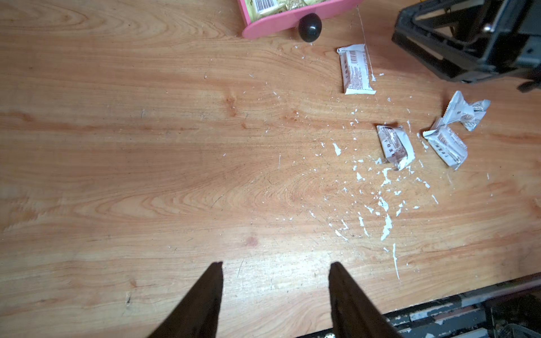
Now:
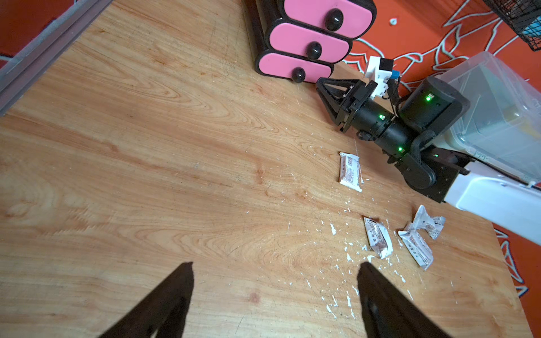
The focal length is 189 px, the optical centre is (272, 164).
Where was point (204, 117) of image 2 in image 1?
[134, 42]
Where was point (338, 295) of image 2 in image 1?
[348, 218]
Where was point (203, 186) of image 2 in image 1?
[160, 136]
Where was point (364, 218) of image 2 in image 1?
[377, 126]
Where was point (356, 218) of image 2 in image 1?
[366, 129]
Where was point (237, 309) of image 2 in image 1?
[234, 255]
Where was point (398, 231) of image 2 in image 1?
[423, 132]
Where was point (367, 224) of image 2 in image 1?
[381, 133]
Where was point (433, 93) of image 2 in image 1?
moved
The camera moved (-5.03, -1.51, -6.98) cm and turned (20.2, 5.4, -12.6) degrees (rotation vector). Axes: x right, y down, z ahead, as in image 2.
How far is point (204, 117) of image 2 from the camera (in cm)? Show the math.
Same point in image 1: (134, 42)
Lens distortion: small, but non-square pixels can throw off triangulation
Depth ~ 32.5 cm
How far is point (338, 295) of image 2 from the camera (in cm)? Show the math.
Same point in image 1: (348, 218)
Lens distortion: small, but non-square pixels can throw off triangulation
Depth ~ 30.9 cm
